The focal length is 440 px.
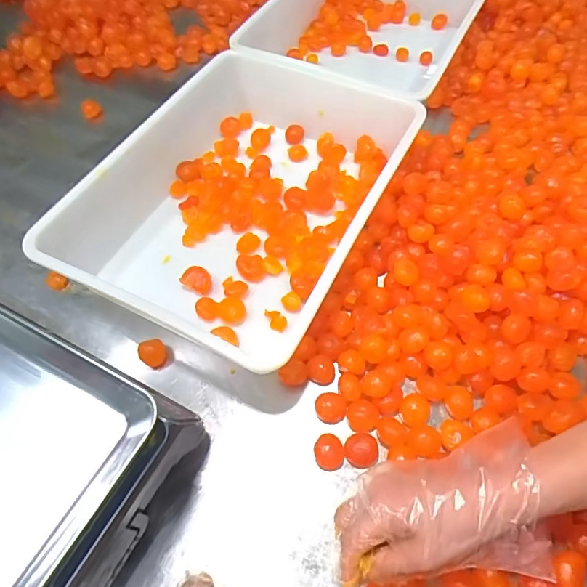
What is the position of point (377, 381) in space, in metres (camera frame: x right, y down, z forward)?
(0.083, 0.088, 0.439)

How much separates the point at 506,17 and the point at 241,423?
83.7cm

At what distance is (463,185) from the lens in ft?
1.950

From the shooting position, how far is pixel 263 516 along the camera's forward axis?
404 mm

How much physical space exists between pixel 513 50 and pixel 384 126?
0.322 meters

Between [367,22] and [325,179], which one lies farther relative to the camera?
[367,22]

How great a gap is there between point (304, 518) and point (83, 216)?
394 mm

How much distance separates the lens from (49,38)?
2.537 feet

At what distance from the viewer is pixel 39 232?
1.486 feet

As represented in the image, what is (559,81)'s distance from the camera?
706 mm

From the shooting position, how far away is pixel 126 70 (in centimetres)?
76.1

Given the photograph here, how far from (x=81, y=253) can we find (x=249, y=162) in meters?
0.264

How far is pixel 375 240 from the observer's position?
1.842 feet

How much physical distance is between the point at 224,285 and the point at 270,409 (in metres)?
0.155

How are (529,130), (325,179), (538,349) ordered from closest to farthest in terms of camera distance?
(538,349) → (325,179) → (529,130)

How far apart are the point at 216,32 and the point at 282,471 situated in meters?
0.741

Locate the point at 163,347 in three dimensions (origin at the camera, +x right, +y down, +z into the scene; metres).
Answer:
(-0.141, 0.059, 0.480)

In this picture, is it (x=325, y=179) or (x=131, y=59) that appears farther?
(x=131, y=59)

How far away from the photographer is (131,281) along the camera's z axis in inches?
20.37

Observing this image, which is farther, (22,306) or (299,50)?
(299,50)

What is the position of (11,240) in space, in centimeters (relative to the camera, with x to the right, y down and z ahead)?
(-35.9, -6.7, 56.5)

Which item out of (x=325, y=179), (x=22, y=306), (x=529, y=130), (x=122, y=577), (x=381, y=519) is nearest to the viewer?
(x=381, y=519)

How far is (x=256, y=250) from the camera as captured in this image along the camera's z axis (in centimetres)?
55.8
